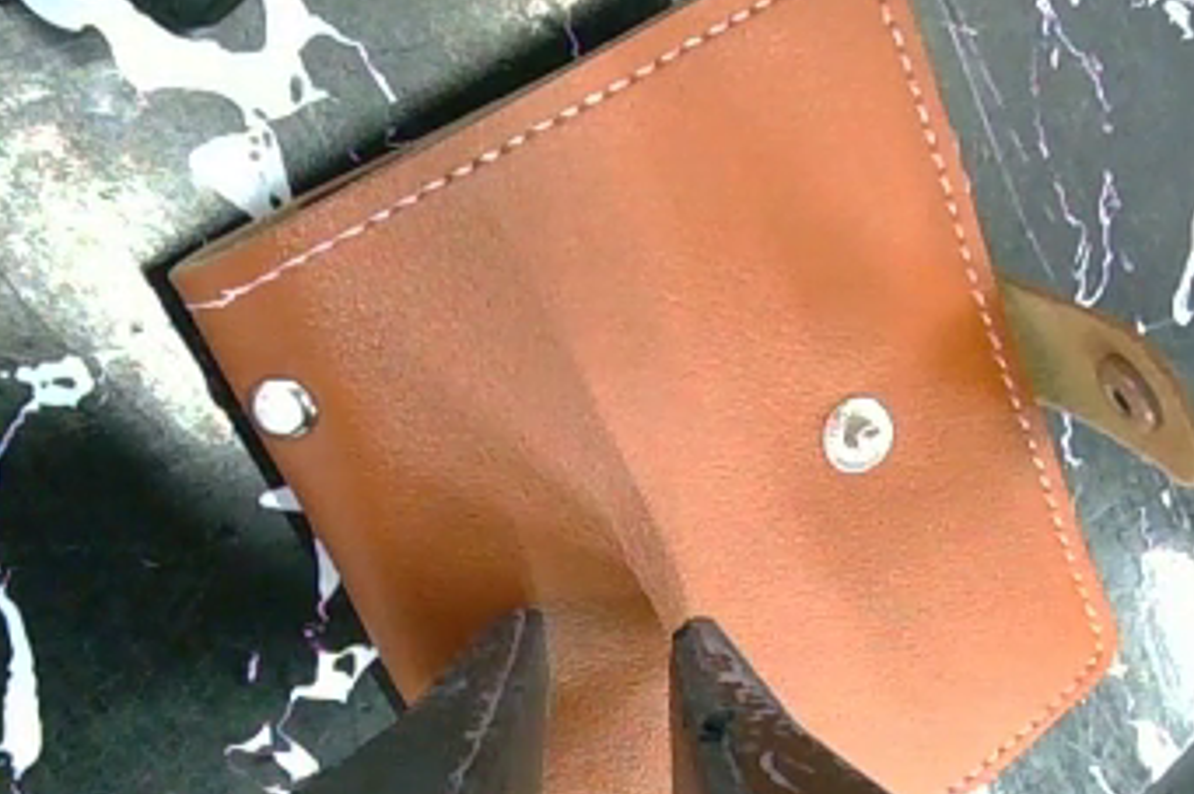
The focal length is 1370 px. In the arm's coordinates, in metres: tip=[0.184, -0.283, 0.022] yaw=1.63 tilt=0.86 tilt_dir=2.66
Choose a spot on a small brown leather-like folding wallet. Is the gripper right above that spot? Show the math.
Small brown leather-like folding wallet: at (656, 348)
Going straight down, the gripper lands at: (592, 647)
Gap right in the image ~ 0.005 m
Gap up in the image ~ 0.033 m
Image right, in the arm's axes = (cos(yaw), sin(yaw)) = (cos(1.63), sin(1.63)) = (-0.059, 0.998)
Image up, in the arm's axes = (-sin(yaw), cos(yaw)) = (-0.998, -0.059)
Move = gap right * image right + gap up * image up = 0.005 * (-0.059, 0.998) + 0.033 * (-0.998, -0.059) = (-0.033, 0.003) m
Target = tip + move = (0.184, -0.283) + (-0.033, 0.003) = (0.151, -0.280) m
Distance to move = sqrt((-0.033)**2 + 0.003**2) = 0.033 m
Lined up (within 0.02 m)? 0.033 >= 0.02, so no
